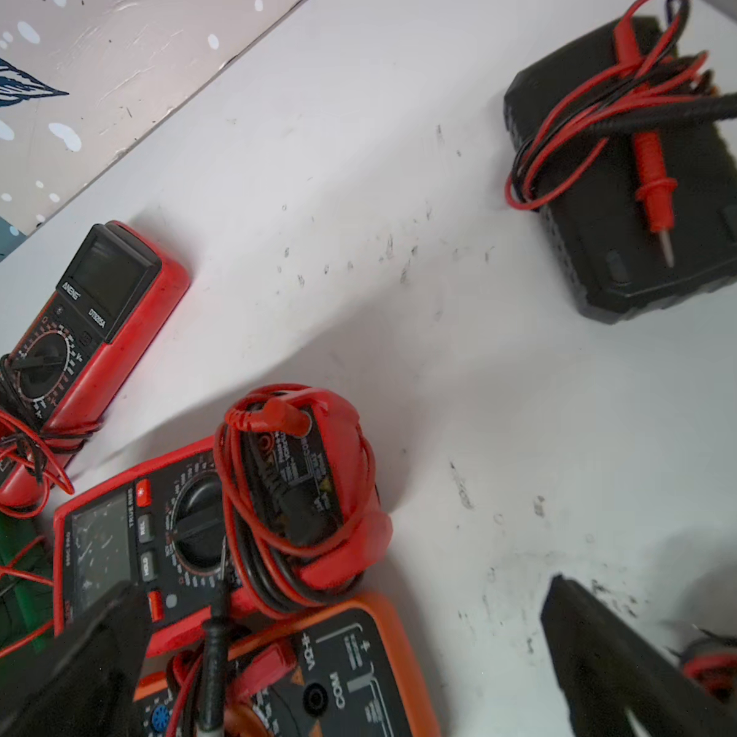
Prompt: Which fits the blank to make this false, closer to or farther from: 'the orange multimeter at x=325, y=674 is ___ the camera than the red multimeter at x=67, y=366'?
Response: farther from

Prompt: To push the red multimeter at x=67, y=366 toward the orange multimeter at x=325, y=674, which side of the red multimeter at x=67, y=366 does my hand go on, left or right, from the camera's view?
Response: left

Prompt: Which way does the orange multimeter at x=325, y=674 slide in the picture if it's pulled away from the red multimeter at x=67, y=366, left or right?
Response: right

